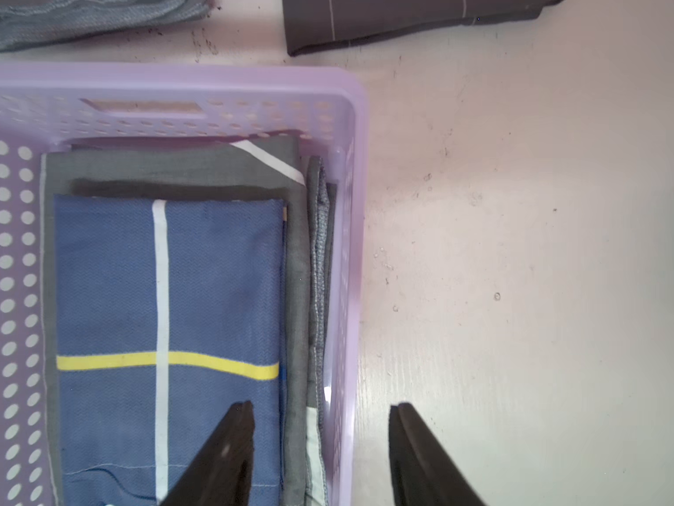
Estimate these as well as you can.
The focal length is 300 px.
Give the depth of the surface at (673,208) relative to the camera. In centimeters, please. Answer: Around 22.4 centimeters.
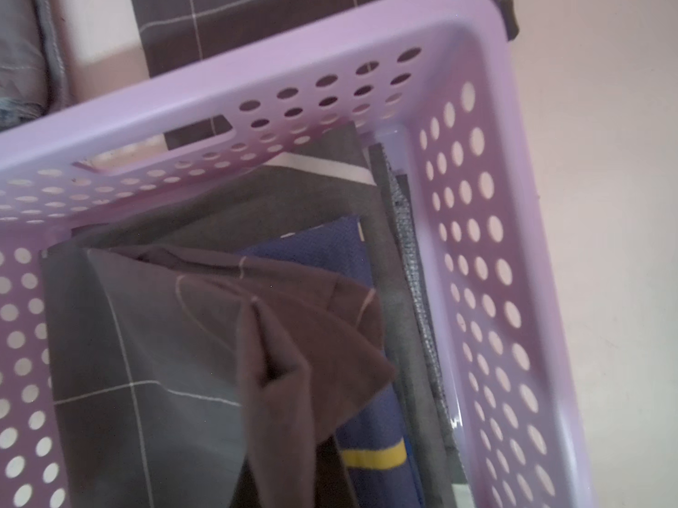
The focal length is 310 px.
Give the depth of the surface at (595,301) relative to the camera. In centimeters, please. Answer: Around 19.0 centimeters.
